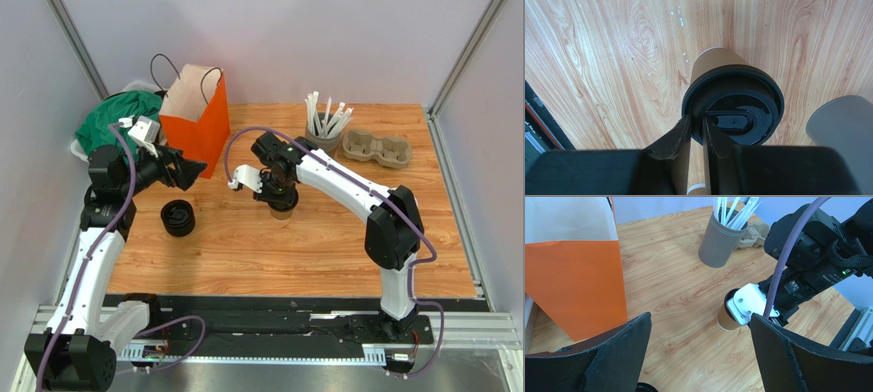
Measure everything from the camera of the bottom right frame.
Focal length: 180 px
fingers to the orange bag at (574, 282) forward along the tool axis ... 8 centimeters
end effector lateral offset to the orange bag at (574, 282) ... 17 centimeters to the left
